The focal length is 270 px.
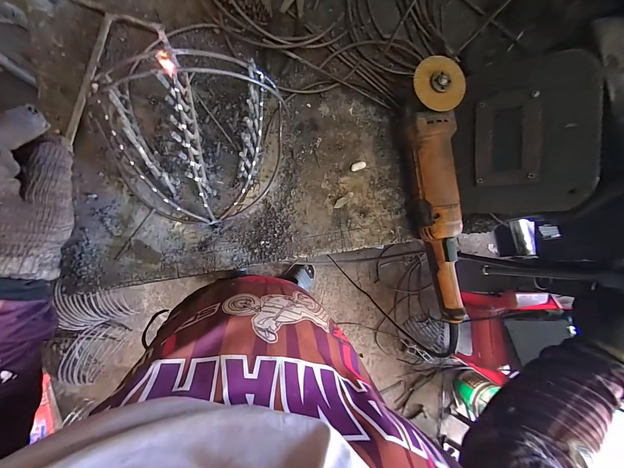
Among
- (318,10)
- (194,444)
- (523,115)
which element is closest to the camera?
(194,444)

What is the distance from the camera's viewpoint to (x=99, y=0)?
373mm

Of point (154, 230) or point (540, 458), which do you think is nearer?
point (540, 458)

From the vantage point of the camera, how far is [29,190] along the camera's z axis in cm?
24.1

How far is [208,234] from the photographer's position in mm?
392

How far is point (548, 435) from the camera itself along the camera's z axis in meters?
0.311

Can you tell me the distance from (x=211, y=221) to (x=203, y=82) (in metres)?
0.212

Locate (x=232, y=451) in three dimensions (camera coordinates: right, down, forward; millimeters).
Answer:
(-44, 121, 148)

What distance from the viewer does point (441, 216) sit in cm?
38.6

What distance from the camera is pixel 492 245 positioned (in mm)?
1399

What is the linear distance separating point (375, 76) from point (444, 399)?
5.145 feet

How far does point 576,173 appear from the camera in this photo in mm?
354

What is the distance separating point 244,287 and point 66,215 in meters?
0.192

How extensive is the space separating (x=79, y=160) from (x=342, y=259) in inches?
42.98

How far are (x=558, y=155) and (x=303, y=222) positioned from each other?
36.4cm

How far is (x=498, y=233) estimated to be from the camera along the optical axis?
5.172 feet

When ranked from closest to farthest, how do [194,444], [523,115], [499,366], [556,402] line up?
[194,444]
[556,402]
[523,115]
[499,366]

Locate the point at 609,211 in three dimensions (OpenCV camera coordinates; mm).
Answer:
(415, -31, 373)

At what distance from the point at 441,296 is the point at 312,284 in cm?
91.3

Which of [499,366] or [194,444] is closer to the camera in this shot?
[194,444]

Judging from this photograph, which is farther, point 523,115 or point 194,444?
point 523,115

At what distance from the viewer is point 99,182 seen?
0.368 metres

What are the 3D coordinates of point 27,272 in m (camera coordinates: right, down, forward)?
(-0.264, 0.036, 0.248)
